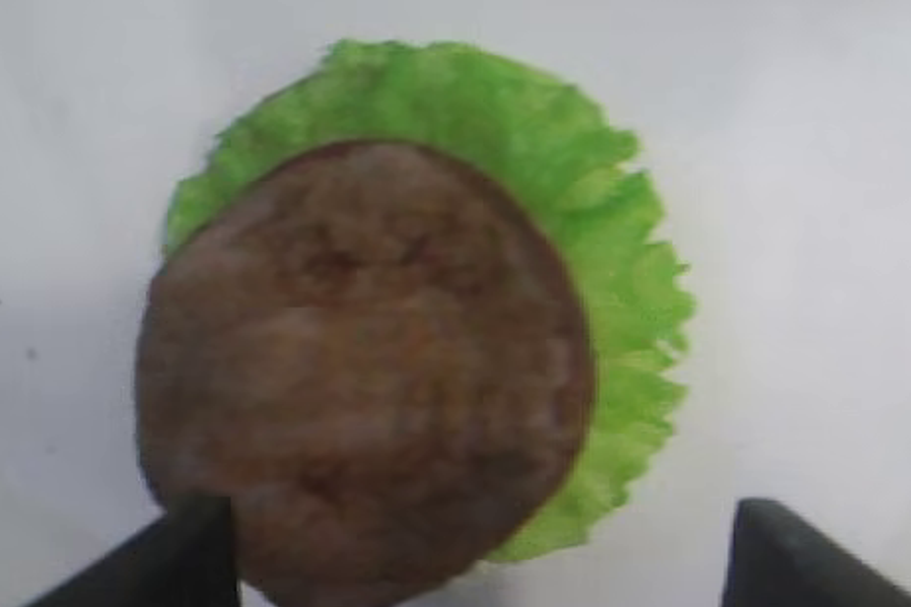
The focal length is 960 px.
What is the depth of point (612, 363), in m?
0.200
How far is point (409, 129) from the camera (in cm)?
19.7
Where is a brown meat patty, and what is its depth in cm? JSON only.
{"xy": [367, 357], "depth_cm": 18.5}
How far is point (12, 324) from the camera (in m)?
0.228
